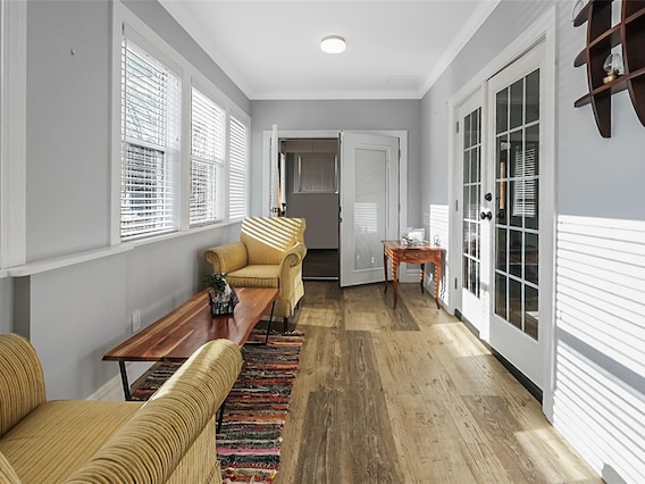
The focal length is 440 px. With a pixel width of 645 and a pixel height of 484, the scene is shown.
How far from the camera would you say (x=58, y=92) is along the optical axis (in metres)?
1.94

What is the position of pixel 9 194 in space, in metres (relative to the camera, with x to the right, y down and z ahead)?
(-1.17, -0.18, 1.65)

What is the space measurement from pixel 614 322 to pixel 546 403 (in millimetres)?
731

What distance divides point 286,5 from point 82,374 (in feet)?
9.23

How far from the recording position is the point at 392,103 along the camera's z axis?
588 centimetres

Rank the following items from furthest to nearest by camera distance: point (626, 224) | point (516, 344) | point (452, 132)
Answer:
1. point (452, 132)
2. point (516, 344)
3. point (626, 224)

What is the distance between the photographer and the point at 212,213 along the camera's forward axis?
177 inches

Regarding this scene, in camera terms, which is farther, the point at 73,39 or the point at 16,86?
the point at 73,39

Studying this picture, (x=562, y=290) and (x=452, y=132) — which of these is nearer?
(x=562, y=290)

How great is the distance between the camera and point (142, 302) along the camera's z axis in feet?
9.12

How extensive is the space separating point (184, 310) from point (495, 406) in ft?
6.45

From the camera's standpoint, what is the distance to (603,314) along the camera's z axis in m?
1.73

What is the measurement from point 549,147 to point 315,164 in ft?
23.8

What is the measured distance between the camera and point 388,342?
343cm

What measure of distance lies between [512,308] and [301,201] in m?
6.91

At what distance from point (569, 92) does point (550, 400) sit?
4.86 feet

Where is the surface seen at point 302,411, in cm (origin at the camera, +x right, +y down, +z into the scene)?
(-10, 88, 226)

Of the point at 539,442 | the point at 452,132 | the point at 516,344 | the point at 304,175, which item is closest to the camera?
the point at 539,442

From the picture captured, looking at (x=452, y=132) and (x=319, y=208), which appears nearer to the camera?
(x=452, y=132)

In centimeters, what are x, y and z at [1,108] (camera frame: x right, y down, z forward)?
(-117, -49, 161)

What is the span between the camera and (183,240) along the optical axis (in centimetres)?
351

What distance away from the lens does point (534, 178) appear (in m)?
2.50

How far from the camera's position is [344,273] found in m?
5.61
